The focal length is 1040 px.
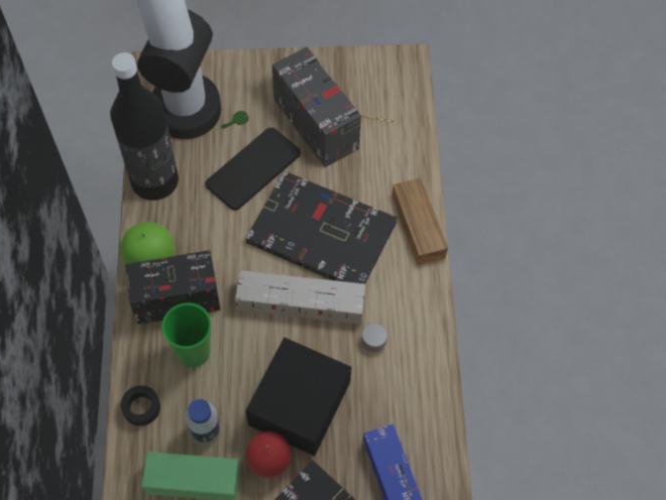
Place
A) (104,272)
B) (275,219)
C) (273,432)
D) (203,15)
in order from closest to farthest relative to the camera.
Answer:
1. (273,432)
2. (275,219)
3. (104,272)
4. (203,15)

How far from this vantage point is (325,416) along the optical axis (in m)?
1.388

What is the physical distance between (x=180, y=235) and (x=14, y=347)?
354 millimetres

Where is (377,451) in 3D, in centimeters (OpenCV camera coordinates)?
(5.9, 27.1, 139.8)

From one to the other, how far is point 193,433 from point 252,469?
0.093m

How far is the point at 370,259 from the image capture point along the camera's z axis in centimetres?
155.1

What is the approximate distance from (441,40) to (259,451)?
5.731ft

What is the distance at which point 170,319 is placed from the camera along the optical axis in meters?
1.429

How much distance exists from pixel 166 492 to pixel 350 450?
25.7 centimetres

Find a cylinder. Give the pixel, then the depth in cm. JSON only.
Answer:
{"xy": [374, 337], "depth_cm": 148.6}

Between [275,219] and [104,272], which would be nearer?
[275,219]

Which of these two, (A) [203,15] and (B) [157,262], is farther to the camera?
(A) [203,15]

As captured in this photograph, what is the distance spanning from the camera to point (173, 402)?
1.461 metres

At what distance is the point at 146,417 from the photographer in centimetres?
143.0

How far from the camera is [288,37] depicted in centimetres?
285.3

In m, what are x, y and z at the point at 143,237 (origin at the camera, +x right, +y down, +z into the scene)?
(-0.275, -0.018, 1.498)

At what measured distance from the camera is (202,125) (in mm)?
1638

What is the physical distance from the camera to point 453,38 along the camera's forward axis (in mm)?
2858

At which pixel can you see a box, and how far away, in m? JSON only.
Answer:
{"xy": [171, 285], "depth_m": 1.460}

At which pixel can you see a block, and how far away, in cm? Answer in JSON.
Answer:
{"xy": [190, 476], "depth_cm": 137.2}
